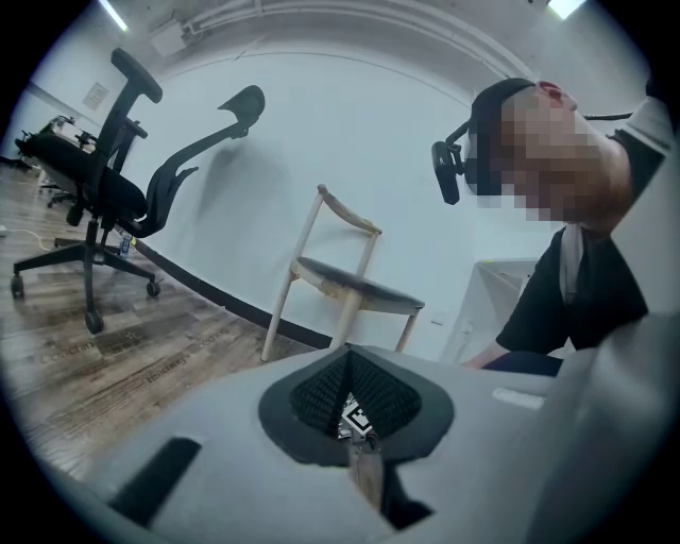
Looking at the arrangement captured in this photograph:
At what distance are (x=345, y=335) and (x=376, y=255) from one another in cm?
54.9

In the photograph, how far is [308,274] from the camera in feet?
1.392

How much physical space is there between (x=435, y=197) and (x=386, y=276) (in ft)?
1.813

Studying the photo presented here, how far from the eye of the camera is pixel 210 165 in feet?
2.484

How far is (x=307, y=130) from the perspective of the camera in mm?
780

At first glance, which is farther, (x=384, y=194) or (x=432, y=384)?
(x=384, y=194)

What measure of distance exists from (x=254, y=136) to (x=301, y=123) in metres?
0.309

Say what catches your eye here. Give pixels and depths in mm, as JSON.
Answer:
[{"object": "whole chair", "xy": [341, 281], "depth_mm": 321}]

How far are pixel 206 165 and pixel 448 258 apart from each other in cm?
162.7

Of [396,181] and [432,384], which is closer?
[432,384]

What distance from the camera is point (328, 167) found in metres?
0.786

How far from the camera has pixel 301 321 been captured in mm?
781

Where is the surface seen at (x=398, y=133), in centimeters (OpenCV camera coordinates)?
(35.2, -85.5, 79.9)

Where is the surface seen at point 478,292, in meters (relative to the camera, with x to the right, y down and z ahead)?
(0.852, 0.149, 0.827)

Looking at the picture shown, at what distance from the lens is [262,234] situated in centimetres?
77.7

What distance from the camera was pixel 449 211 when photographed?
0.812 m

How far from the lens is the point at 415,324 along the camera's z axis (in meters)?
0.808
